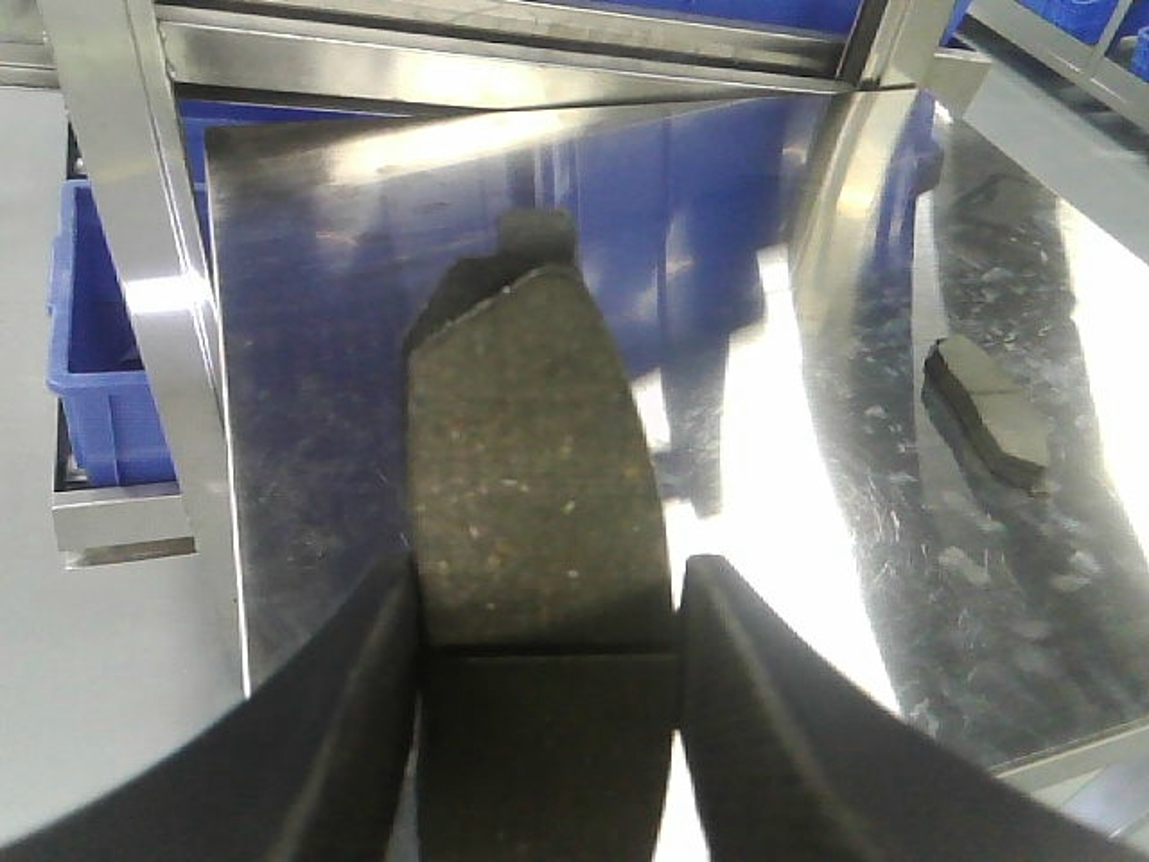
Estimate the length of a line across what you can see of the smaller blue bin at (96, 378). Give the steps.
Actual size ~ 28.0 cm
Opposite edges: (55, 241), (128, 484)
Size in the image = sqrt((128 - 55)**2 + (484 - 241)**2) = 254 px
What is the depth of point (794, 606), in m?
0.386
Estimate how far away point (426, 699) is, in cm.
11.6
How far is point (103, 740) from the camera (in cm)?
102.3
